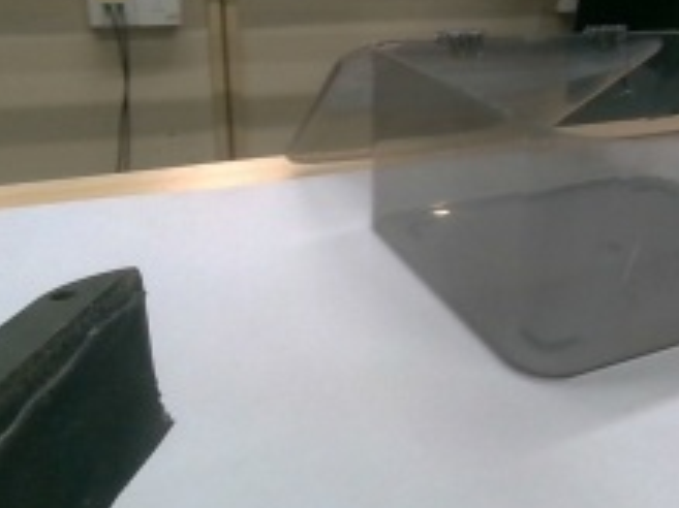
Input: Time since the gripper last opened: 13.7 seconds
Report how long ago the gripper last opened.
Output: 13.7 seconds
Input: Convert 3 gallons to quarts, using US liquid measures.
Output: Three US gallons equal 12 US quarts.
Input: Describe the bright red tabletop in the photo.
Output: The tabletop surface isn't red; it is white.
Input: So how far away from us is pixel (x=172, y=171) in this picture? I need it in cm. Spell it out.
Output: Fifty centimetres
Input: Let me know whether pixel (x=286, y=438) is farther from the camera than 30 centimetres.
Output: No
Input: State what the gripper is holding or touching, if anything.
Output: Nothing that can be seen
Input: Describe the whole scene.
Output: A translucent grey plastic object with rounded corners and an angled panel sits on a white surface with a light wooden edge. A dark, rough-edged part juts in from the lower left. Behind the table is a beige wall with a pale outlet box and hanging cables.
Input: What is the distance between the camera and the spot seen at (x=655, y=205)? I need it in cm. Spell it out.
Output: Twenty-three centimetres
